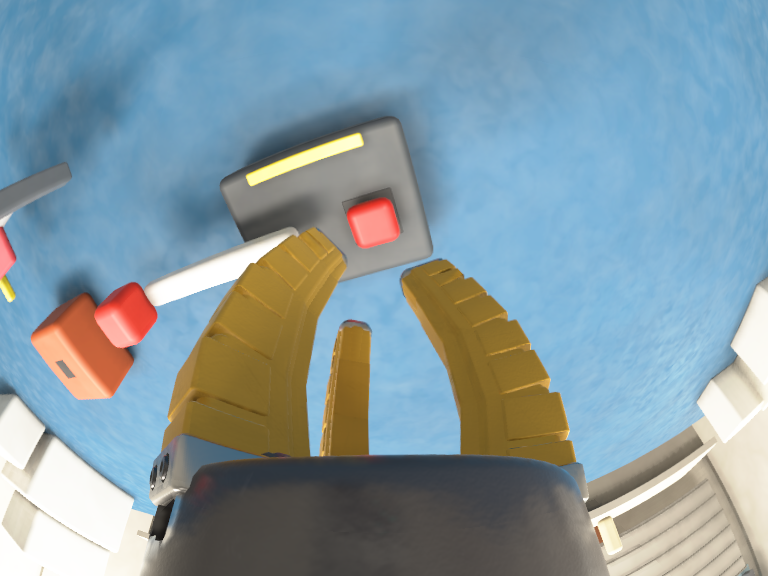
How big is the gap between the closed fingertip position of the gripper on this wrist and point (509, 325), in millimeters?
66

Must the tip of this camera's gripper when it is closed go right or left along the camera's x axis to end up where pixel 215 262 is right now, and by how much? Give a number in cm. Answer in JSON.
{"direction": "left", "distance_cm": 11.5}

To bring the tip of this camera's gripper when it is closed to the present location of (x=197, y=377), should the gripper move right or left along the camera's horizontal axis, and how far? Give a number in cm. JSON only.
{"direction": "left", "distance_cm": 2.2}

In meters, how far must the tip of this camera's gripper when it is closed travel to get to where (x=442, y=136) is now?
0.19

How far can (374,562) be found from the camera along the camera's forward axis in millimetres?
20

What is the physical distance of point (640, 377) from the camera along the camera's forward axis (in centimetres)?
47.9

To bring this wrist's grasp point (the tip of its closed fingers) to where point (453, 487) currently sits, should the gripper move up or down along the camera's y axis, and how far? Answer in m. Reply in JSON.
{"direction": "down", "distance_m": 0.017}

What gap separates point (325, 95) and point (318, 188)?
0.09 meters

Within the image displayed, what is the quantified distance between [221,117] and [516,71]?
27.1 cm

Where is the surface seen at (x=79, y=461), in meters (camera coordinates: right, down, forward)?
(-1.176, 0.670, 0.652)

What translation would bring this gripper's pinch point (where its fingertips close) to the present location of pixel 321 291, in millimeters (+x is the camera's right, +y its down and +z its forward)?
(-12, -2, -41)

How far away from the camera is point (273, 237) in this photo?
199 mm

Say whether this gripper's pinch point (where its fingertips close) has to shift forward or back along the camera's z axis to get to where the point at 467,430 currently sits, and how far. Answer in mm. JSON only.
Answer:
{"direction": "back", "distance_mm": 71}

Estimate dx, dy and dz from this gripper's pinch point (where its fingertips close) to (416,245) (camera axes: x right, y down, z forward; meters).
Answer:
(0.034, -0.038, 0.112)

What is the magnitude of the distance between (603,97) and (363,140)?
25.9 cm

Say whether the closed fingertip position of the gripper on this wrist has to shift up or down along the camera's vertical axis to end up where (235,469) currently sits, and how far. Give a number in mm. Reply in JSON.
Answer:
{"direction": "down", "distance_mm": 18}

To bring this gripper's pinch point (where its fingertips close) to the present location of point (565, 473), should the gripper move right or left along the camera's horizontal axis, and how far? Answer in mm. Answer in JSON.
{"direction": "right", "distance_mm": 35}

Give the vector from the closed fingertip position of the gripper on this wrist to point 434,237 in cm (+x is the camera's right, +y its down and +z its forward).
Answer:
(5.8, -5.4, 16.9)

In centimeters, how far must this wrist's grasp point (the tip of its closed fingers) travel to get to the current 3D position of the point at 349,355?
2.7

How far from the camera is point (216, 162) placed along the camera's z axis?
250 mm
